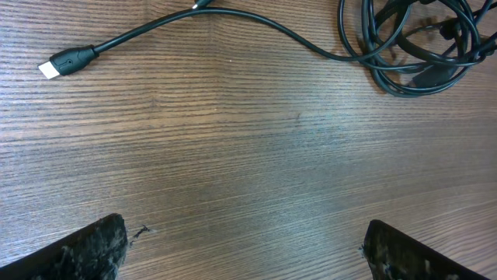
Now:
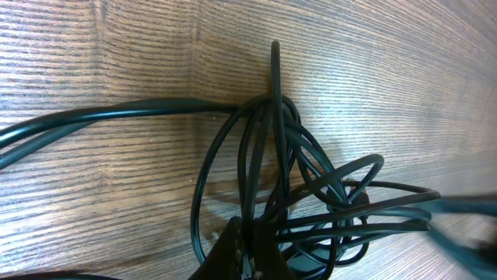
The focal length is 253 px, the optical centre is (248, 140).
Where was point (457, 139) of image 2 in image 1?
out of view
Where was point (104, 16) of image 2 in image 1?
out of view
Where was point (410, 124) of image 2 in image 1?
hidden
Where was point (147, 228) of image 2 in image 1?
[185, 143]
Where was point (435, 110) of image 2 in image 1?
hidden
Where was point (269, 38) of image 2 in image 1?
out of view
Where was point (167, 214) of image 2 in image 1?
[199, 134]
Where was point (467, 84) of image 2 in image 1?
out of view
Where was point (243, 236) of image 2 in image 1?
on the gripper
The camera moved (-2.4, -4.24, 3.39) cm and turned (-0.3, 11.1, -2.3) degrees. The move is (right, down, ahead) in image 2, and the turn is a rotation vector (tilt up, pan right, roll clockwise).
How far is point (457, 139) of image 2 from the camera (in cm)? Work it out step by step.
In image 1: out of view, so can't triangulate
Depth ≈ 32.8 cm
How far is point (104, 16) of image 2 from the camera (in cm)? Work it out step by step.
In image 1: out of view, so can't triangulate
Depth ≈ 9.0 cm
